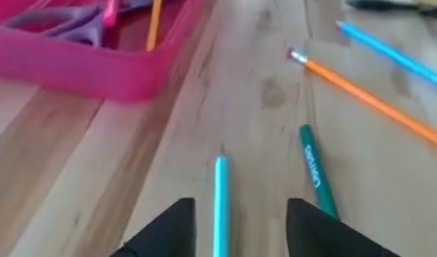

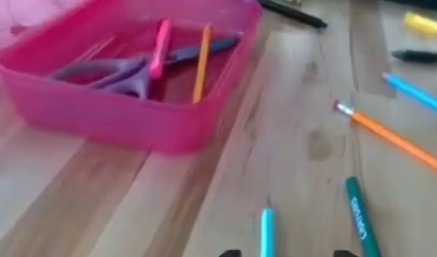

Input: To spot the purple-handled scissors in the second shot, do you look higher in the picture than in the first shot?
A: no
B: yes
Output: A
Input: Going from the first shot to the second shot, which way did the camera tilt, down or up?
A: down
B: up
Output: B
